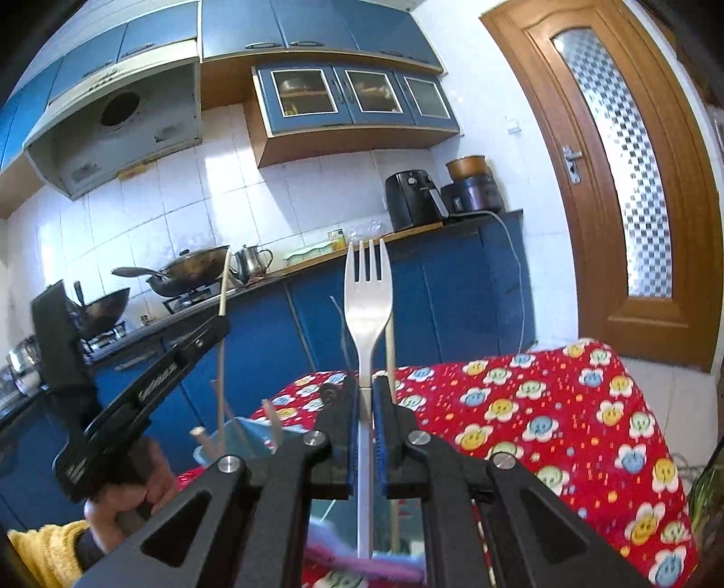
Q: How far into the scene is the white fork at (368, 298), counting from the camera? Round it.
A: approximately 15 centimeters
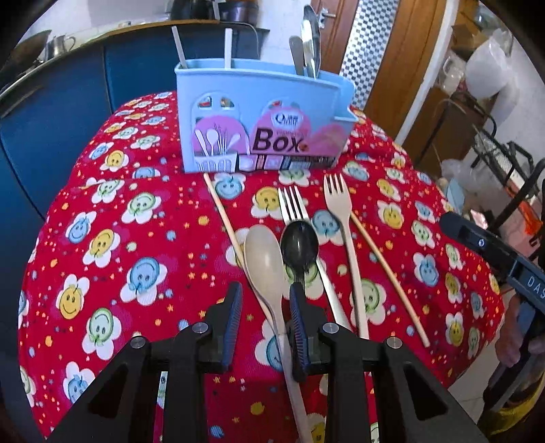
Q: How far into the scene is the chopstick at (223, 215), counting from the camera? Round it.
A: approximately 17 centimeters
